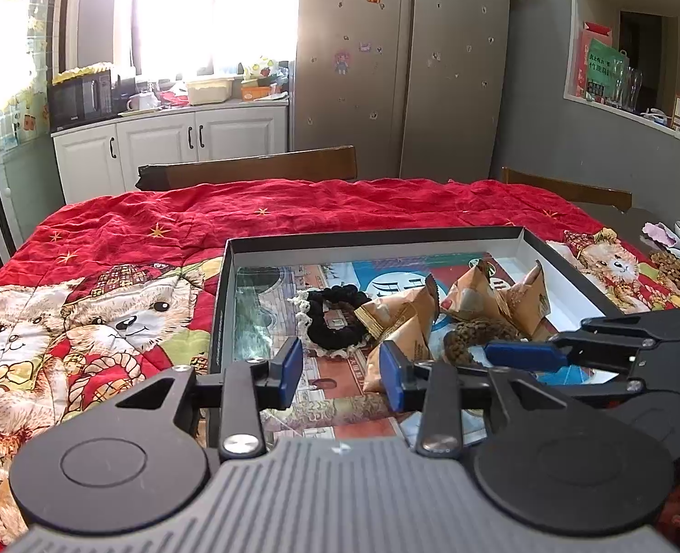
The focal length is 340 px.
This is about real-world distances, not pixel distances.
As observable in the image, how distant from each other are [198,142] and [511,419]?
5.667 ft

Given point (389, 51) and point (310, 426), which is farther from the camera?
point (389, 51)

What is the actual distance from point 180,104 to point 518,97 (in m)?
1.615

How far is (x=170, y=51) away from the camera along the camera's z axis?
1.522m

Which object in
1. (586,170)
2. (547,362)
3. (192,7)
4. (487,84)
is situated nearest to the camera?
(547,362)

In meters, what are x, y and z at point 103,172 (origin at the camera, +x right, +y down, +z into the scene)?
(-1.266, -0.541, 1.429)

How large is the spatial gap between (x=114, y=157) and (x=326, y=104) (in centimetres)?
114.8

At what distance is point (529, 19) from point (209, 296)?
1.628m

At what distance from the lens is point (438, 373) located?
9.5cm

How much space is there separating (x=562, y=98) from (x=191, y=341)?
1.423 m

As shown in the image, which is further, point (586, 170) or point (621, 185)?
point (586, 170)

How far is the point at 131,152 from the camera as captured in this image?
4.636 feet

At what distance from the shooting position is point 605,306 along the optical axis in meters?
0.239

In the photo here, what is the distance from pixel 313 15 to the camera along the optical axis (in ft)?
3.171

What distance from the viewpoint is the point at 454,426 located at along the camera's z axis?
0.221ft

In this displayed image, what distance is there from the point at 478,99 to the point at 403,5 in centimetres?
51.9

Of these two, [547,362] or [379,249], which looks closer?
[547,362]

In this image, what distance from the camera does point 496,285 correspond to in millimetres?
304

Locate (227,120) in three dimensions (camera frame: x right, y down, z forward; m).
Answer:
(-0.544, -0.746, 1.449)

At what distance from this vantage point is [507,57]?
1190mm

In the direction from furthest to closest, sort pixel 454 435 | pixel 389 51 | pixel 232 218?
pixel 389 51 → pixel 232 218 → pixel 454 435

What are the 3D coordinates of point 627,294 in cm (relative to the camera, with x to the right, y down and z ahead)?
(35.4, 2.6, 30.8)

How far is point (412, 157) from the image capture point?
1.339 metres
